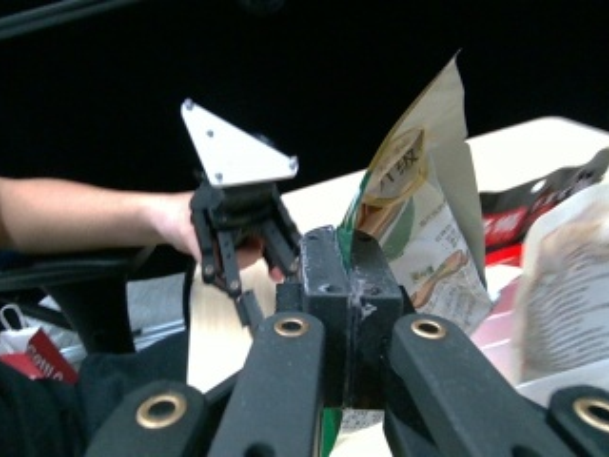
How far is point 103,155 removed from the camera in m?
1.161

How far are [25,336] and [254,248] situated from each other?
3.528 ft

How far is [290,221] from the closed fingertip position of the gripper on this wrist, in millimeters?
232

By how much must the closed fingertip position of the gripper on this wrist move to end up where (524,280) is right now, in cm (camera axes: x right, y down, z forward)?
(10.1, 1.9, 9.2)

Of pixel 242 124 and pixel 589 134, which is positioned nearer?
pixel 589 134

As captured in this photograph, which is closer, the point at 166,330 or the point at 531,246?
the point at 531,246

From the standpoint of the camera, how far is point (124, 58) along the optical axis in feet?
3.414

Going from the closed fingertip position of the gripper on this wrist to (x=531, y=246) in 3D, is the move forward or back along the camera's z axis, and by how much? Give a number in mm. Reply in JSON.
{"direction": "forward", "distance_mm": 81}

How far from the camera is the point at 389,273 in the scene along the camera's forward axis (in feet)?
0.285

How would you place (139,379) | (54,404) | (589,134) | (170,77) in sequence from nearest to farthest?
1. (54,404)
2. (139,379)
3. (589,134)
4. (170,77)

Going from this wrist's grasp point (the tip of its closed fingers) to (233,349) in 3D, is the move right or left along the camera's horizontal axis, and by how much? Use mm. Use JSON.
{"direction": "left", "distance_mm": 74}

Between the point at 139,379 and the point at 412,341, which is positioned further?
the point at 139,379

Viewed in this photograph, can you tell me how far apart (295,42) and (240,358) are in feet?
3.035

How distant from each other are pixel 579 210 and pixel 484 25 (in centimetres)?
114.5

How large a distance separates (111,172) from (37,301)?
467 mm

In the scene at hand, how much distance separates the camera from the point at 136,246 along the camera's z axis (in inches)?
18.67

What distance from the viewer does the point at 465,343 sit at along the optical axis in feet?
0.218

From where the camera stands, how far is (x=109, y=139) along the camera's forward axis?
1139mm

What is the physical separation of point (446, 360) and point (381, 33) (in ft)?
3.889

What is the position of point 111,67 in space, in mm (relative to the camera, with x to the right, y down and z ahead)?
(-498, -415, 1049)

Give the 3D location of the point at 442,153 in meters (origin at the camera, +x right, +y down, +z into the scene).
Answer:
(0.045, -0.025, 0.137)

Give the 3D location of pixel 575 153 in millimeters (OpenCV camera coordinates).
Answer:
(365, -102, 563)

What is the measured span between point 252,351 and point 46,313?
1.439 meters

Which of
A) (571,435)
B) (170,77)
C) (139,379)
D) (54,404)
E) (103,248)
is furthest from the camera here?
(170,77)

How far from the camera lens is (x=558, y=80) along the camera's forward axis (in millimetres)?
1240

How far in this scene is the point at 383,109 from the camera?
1.194 metres

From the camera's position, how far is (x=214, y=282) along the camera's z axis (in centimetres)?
30.9
